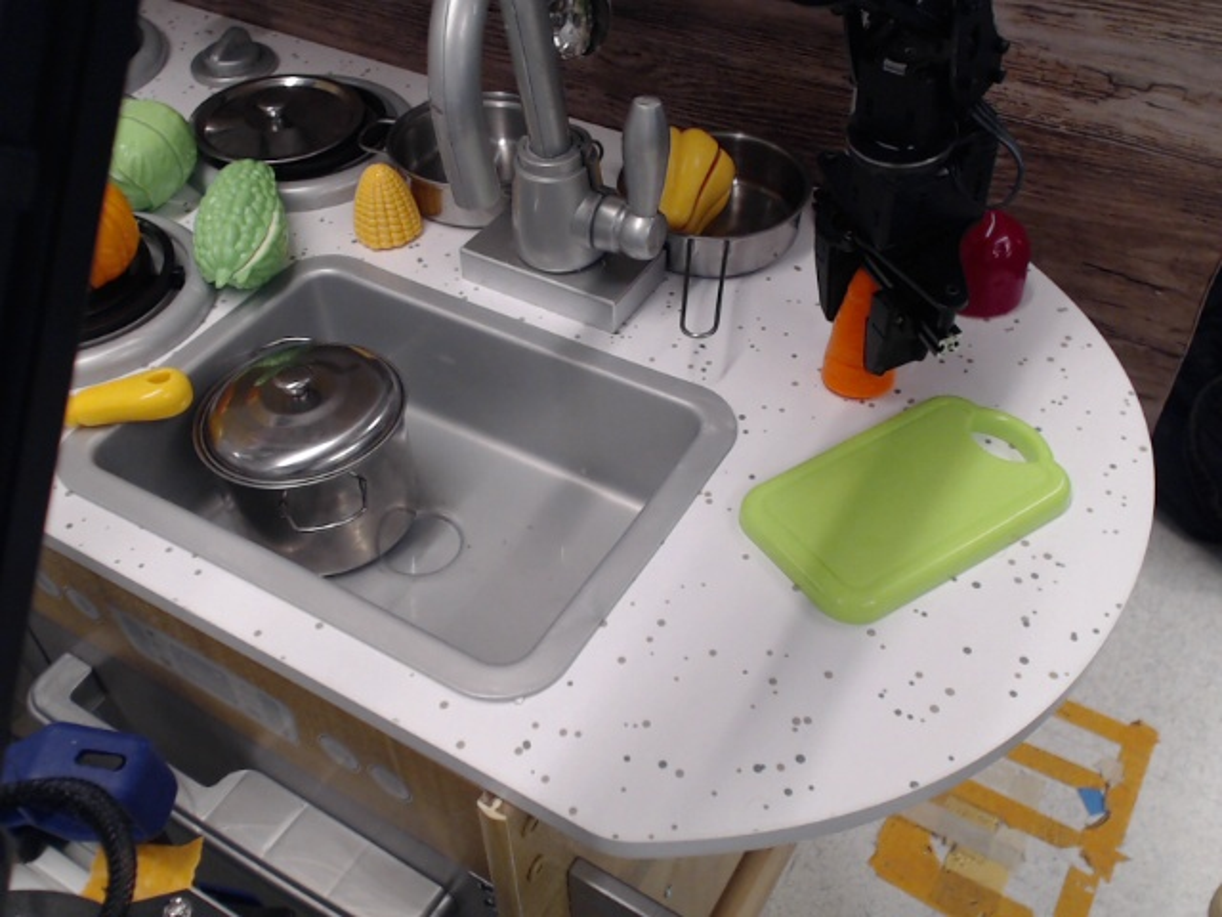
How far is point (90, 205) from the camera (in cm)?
15.8
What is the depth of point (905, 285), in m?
0.455
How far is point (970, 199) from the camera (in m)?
0.449
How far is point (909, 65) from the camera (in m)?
0.394
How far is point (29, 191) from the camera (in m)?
0.150
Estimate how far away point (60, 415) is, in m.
0.169
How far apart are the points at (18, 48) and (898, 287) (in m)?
0.367
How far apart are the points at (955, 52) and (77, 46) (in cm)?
30.7
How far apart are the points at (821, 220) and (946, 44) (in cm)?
10.3
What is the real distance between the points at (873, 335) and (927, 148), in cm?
8.6
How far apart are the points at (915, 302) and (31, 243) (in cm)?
35.9
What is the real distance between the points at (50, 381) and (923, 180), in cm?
34.3
